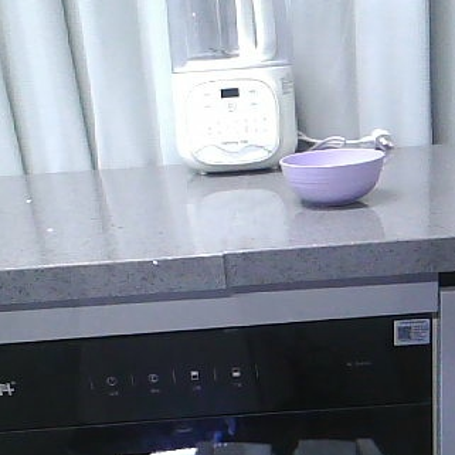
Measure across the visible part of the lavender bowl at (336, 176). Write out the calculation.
Real size ≈ 11.3 cm
Edge pixels: (288, 180), (378, 173)
Size in pixels = √((378 - 288)² + (180 - 173)²) = 90 px
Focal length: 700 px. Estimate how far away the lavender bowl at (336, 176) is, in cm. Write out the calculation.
Distance = focal length × real size / size in pixels = 700 × 11.3 / 90 = 87.9 cm
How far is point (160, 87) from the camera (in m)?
1.309
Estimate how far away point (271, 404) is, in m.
0.814
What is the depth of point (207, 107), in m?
1.126
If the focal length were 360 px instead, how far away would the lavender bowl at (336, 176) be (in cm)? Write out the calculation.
Distance = focal length × real size / size in pixels = 360 × 11.3 / 90 = 45.2 cm
